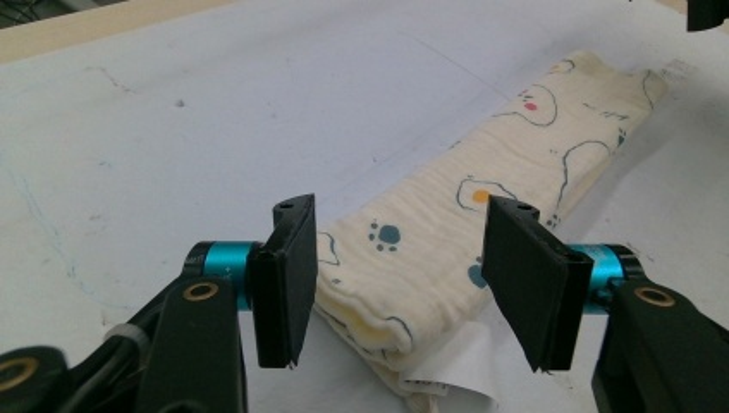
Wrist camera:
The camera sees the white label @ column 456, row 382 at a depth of 14.1 centimetres.
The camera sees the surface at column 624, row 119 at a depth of 24.9 centimetres.
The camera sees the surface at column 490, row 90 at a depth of 29.2 centimetres.
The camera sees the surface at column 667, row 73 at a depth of 34.8 centimetres.
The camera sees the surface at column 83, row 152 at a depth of 20.2 centimetres.
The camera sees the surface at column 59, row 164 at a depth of 19.5 centimetres.
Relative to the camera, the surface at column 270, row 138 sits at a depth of 22.8 centimetres.
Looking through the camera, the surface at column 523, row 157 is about 21.3 centimetres away.
